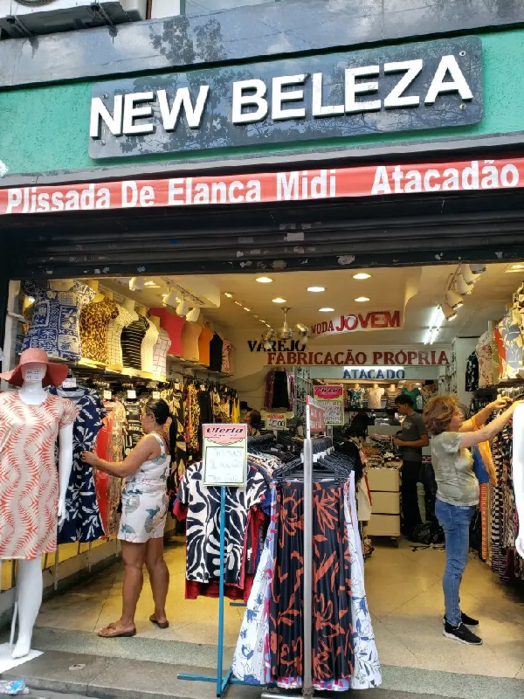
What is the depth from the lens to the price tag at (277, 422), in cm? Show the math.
Edges: (264, 421), (286, 421)
Real size parallel to the image plane: about 17.8 cm
Size in the image = 286 - 264 = 22 px
Focal length: about 530 px
Depth = focal length * real size / size in the image = 530 * 17.8 / 22 = 428.8 cm
